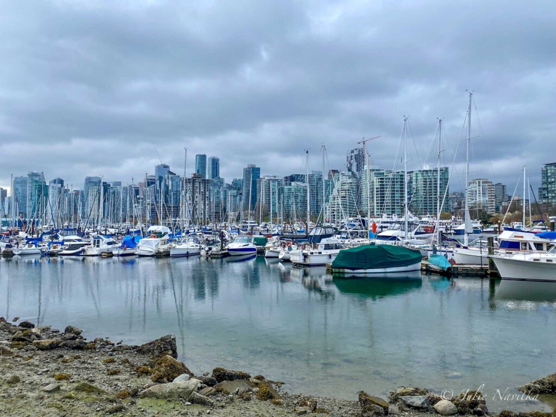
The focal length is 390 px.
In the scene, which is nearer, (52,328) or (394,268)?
(52,328)

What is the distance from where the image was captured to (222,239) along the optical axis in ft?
234

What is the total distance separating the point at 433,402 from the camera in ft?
43.0

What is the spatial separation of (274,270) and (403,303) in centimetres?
2289

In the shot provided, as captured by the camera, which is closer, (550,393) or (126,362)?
(550,393)

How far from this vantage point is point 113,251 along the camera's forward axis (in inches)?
2680

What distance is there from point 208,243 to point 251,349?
56547mm

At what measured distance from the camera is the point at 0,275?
47.9 m

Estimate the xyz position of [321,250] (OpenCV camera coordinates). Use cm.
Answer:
(577, 548, 5150)

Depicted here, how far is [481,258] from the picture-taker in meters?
43.8

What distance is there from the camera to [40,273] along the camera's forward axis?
4828 cm

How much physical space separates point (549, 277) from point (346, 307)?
70.0 ft

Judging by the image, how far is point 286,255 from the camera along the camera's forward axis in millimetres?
57125

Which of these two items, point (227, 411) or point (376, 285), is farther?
point (376, 285)

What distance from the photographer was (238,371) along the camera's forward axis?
15.8 m

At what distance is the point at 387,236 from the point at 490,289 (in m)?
38.3

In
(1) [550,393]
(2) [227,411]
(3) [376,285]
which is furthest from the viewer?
(3) [376,285]

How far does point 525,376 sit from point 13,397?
18.7 m

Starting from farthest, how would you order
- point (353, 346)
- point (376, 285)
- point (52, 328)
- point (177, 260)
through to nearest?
1. point (177, 260)
2. point (376, 285)
3. point (52, 328)
4. point (353, 346)

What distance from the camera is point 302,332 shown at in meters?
22.9

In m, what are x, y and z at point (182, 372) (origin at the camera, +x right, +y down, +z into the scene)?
(-3.69, 6.36, 15.10)

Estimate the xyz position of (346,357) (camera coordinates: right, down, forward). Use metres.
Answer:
(3.25, 7.02, 18.44)

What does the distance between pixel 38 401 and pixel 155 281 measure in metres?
31.1
